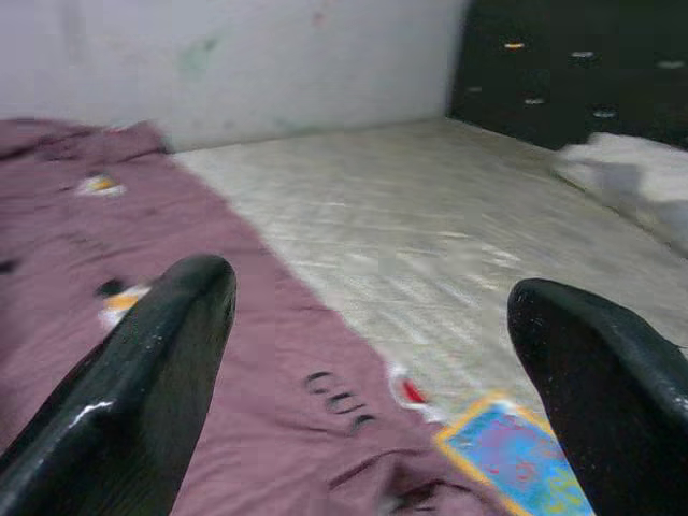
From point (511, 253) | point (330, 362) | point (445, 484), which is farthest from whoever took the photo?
point (511, 253)

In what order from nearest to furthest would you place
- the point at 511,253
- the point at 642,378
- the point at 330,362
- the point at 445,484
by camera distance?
the point at 642,378 → the point at 445,484 → the point at 330,362 → the point at 511,253

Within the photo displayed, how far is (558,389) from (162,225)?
886 millimetres

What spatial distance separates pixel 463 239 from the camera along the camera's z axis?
3.218 ft

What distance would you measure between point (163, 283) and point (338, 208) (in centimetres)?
98.4

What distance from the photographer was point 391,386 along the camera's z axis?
572 millimetres

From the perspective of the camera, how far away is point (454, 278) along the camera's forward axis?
84.2 cm

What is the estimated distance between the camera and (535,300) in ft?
0.30

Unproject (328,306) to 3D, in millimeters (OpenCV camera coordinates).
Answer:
(-31, 81, 701)

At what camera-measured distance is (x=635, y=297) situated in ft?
2.77

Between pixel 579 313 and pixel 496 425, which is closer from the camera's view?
pixel 579 313

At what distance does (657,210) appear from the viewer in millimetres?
1093

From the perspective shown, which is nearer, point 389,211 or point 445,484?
point 445,484

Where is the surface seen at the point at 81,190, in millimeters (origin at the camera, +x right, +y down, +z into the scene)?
(-569, -140, 933)

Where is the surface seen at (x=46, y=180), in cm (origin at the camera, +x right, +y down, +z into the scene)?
(-65.5, -16.6, 95.1)

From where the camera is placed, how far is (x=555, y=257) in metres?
0.95

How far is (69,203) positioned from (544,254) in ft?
3.30

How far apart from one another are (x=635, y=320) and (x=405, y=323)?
0.66m

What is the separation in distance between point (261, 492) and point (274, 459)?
0.04 metres

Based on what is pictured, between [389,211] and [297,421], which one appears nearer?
[297,421]

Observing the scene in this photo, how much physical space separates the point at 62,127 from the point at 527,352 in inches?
50.62

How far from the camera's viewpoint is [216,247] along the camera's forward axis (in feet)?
2.68

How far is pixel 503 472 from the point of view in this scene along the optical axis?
18.90 inches
